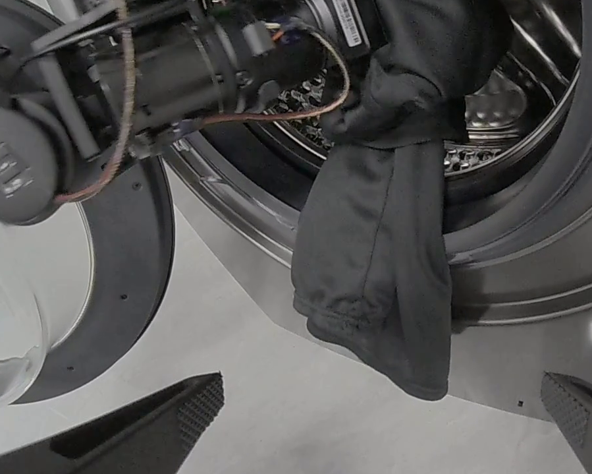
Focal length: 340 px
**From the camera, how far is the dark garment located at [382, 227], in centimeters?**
23.4 cm

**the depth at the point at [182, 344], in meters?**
0.724 m

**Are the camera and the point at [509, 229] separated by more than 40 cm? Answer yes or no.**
no

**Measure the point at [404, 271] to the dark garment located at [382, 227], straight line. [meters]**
0.035 m

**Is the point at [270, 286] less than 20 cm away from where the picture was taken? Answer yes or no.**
no

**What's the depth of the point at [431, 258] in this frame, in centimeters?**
21.1 cm

